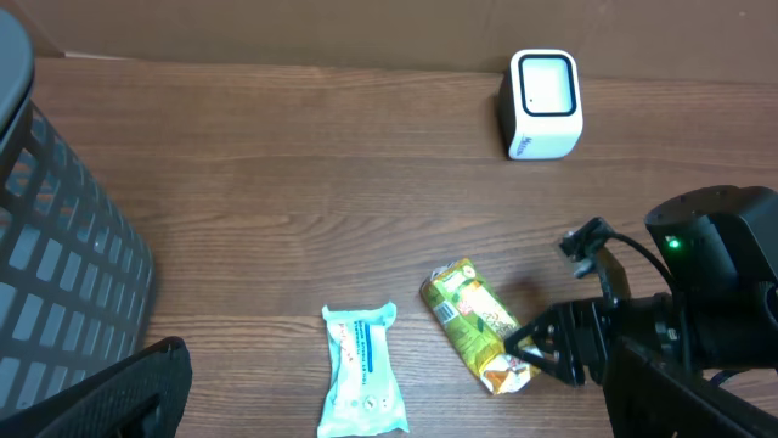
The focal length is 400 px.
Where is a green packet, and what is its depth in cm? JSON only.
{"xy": [474, 316], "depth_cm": 39.7}
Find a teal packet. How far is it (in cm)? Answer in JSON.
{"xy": [362, 413], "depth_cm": 36.6}
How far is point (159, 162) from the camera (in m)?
0.497
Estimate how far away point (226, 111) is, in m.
0.539
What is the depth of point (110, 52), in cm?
58.7
